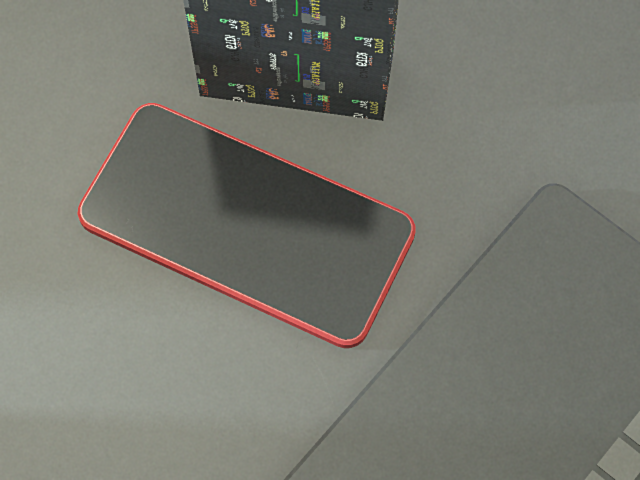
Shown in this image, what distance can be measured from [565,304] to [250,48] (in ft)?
0.599

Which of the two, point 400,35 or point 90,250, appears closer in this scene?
point 90,250

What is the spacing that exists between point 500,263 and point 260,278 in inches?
4.32

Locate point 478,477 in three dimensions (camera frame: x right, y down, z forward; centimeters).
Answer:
(6.8, 10.2, 59.9)

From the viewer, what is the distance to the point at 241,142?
26.05 inches

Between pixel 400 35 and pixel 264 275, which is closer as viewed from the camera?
pixel 264 275

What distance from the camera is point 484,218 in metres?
0.656

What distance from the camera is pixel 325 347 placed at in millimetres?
633

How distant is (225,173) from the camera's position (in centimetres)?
65.6

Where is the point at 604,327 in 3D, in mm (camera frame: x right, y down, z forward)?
(127, 39, 624)

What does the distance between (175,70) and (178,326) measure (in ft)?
0.434

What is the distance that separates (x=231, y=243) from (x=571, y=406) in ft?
0.558

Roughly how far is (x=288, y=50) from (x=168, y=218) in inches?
3.80

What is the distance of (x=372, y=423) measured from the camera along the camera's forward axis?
60.8 cm

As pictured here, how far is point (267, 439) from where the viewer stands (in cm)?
61.7

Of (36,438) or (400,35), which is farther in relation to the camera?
(400,35)

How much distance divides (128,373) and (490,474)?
167 millimetres

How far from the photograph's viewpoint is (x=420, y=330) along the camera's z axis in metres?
0.623

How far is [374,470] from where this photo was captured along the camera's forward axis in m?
0.600

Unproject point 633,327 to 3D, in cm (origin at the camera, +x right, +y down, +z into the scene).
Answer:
(14.0, 3.9, 62.4)

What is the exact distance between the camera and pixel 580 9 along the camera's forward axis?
698 mm
